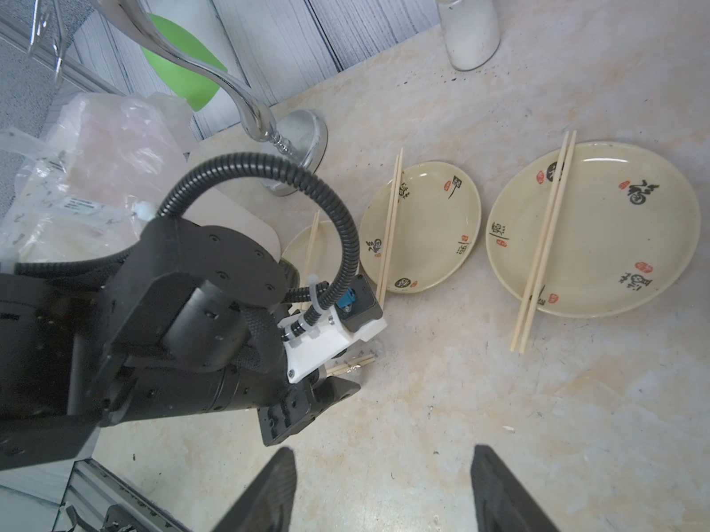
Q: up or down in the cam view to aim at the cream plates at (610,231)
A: up
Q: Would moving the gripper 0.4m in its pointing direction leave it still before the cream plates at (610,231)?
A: nope
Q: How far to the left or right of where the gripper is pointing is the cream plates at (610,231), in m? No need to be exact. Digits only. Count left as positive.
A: -0.19
